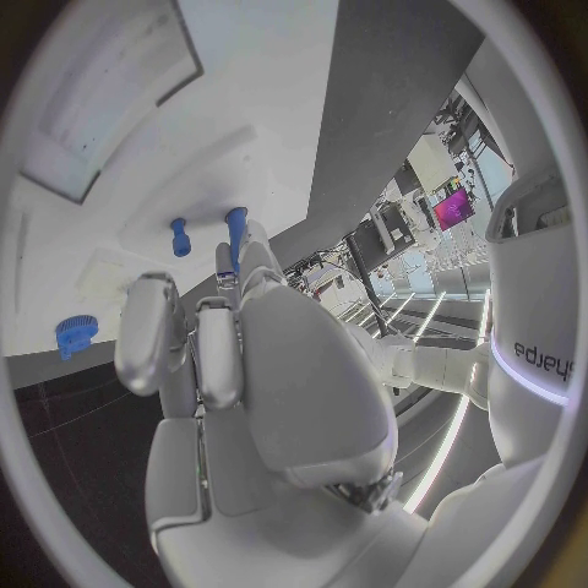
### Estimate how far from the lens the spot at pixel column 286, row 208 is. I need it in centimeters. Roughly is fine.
Around 18 cm

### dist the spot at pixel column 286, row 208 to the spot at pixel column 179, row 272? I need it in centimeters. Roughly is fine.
Around 14 cm

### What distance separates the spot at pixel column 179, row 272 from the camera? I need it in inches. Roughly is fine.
Around 7 in

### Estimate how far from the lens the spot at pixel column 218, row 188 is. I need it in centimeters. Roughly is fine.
Around 10 cm

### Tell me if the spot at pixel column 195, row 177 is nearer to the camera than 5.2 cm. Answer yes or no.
No

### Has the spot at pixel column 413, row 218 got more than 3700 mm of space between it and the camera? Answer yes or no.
No

